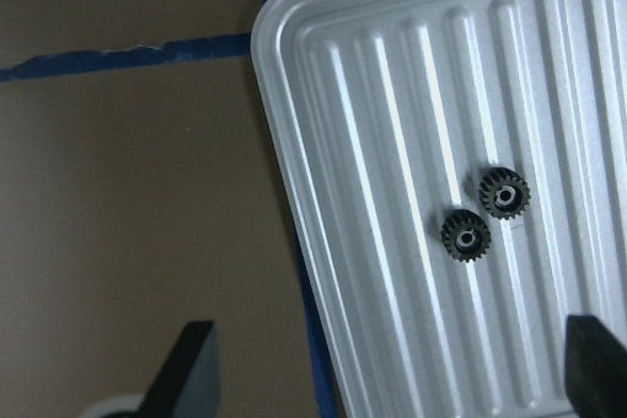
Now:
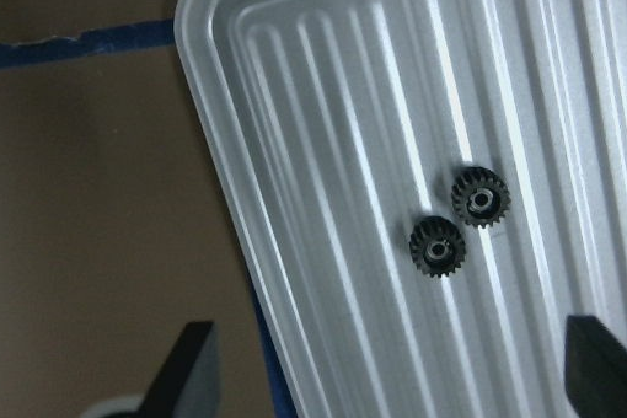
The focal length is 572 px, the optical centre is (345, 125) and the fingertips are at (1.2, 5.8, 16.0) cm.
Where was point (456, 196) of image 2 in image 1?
[484, 191]
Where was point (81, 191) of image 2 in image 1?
[155, 182]
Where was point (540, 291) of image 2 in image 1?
[551, 277]
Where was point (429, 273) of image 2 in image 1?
[459, 258]
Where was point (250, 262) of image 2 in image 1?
[303, 245]
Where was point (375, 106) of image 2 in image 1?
[417, 113]
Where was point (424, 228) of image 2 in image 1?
[456, 219]
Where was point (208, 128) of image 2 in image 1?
[274, 128]
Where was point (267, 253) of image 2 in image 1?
[316, 239]
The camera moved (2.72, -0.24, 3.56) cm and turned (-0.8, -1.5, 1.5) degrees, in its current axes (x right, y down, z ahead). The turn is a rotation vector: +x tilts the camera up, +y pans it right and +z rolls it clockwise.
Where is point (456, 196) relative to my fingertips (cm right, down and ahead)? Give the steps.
Match in image 1: (484, 191)
Lens distortion: small
With the camera's turn undone = (484, 191) rotated by (0.8, 1.5, -1.5) degrees = (501, 179)
Shift in x = 501 - 456 = 45 px
Pixels from centre = 501 - 345 = 156 px
Depth = (focal length * move right - pixels from centre * move ahead) / shift = (572 * 2.72 - 156 * 3.56) / 45 = (1555.84 - 555.36) / 45 = 1000.48 / 45 = 22.2 cm
Right of the camera = (x - centre x) * depth / focal length = (456 - 345) * 22.2 / 572 = 4.3 cm
Down from the camera = (y - centre y) * depth / focal length = (196 - 125) * 22.2 / 572 = 2.8 cm
Offset = (right, down, depth) - fingertips = (4.3, 2.8, 22.2) - (1.2, 5.8, 16.0) = (3.1, -3.0, 6.2) cm
Between the fingers? no
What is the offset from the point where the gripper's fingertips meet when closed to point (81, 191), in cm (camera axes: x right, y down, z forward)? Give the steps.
Match in image 1: (155, 182)
Lens distortion: small
With the camera's turn undone = (155, 182) rotated by (0.8, 1.5, -1.5) degrees = (173, 178)
Shift in x = 173 - 81 = 92 px
Pixels from centre = 173 - 345 = -172 px
Depth = (focal length * move right - pixels from centre * move ahead) / shift = (572 * 2.72 - (-172) * 3.56) / 92 = (1555.84 - (-612.32)) / 92 = 2168.16 / 92 = 23.6 cm
Right of the camera = (x - centre x) * depth / focal length = (81 - 345) * 23.6 / 572 = -10.9 cm
Down from the camera = (y - centre y) * depth / focal length = (191 - 125) * 23.6 / 572 = 2.7 cm
Offset = (right, down, depth) - fingertips = (-10.9, 2.7, 23.6) - (1.2, 5.8, 16.0) = (-12.1, -3.1, 7.6) cm
Between the fingers? no
